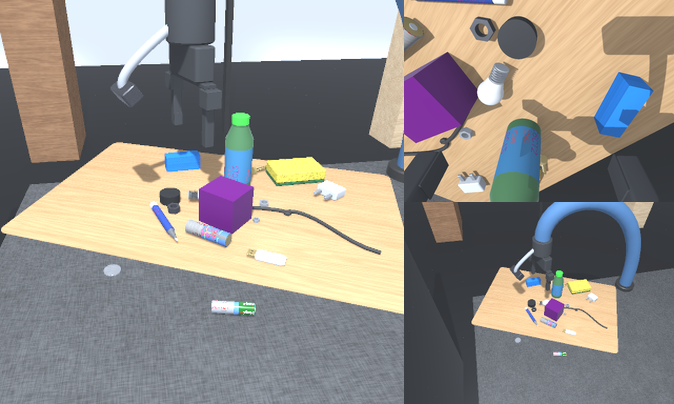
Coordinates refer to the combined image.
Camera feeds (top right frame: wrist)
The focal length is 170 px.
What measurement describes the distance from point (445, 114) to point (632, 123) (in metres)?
0.23

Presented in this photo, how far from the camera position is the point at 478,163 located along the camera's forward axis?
298mm

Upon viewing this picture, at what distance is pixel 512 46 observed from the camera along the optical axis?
0.529ft

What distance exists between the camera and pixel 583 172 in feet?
4.37

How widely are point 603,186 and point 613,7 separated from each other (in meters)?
1.58

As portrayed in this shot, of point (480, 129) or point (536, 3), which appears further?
point (480, 129)

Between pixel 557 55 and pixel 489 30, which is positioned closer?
pixel 489 30

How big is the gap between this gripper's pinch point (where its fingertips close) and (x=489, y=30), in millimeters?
122

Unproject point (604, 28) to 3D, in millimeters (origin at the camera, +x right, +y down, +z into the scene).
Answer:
(63, -70, 165)

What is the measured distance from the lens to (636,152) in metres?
1.17

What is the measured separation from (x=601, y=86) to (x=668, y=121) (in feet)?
0.37

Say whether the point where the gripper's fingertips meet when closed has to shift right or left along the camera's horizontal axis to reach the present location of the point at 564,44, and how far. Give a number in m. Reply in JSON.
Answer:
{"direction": "right", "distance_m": 0.034}

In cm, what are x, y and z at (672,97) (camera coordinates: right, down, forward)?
(16.3, -0.4, 20.7)

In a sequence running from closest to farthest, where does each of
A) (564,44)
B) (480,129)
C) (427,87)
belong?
(427,87) < (564,44) < (480,129)

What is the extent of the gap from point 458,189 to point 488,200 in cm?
7.1

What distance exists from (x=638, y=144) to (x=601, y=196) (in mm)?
697

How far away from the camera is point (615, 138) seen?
0.25m

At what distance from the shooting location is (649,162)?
4.041 ft

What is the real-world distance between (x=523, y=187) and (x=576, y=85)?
12.3 cm

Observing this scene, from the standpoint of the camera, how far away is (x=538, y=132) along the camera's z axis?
0.23 metres

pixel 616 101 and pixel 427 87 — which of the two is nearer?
pixel 427 87

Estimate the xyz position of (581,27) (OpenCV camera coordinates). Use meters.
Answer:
(0.041, -0.071, 0.165)

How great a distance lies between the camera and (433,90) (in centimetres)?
14.9

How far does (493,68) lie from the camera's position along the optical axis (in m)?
0.17

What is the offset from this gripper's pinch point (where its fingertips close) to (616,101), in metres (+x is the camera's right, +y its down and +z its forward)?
(0.091, -0.037, 0.072)

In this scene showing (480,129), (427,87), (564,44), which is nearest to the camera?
(427,87)
